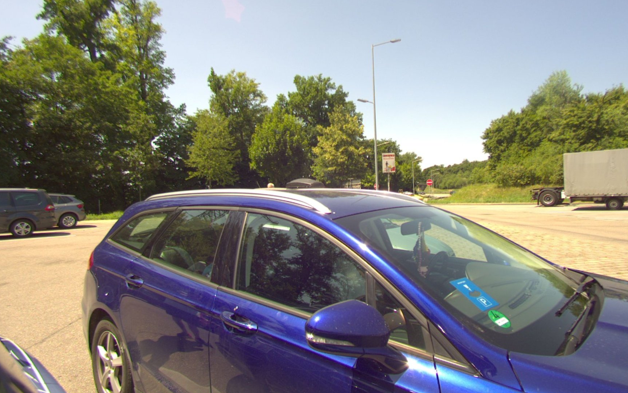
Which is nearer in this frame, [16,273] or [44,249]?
[16,273]

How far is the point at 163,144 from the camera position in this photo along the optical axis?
125 feet

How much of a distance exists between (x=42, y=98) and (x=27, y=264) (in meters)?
24.6

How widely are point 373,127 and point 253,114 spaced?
102 feet

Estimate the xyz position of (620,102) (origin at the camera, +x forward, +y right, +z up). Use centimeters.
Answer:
(3815, 3310, 983)

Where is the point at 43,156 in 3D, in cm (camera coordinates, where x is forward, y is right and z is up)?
(2502, -1846, 270)

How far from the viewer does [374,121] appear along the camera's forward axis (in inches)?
1062

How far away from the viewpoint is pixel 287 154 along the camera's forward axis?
34.3 meters

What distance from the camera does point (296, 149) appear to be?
35.4 meters

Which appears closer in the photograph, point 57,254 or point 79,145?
point 57,254

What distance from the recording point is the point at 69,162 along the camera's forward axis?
24308 millimetres

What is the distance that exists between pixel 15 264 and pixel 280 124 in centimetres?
3044

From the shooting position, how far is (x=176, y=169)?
39776 millimetres

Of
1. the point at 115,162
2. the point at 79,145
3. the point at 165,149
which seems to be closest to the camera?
the point at 79,145

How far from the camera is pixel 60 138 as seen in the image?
2602cm

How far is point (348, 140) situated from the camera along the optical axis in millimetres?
23978

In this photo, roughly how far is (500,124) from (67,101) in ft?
169

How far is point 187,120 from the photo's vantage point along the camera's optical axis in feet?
143

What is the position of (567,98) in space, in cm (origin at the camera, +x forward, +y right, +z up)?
(4105, 2935, 1095)

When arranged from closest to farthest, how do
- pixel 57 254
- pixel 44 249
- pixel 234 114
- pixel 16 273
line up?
1. pixel 16 273
2. pixel 57 254
3. pixel 44 249
4. pixel 234 114

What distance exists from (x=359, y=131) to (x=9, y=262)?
1975 centimetres

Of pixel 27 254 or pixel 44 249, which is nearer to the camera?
pixel 27 254

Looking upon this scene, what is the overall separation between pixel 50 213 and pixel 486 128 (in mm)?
49403
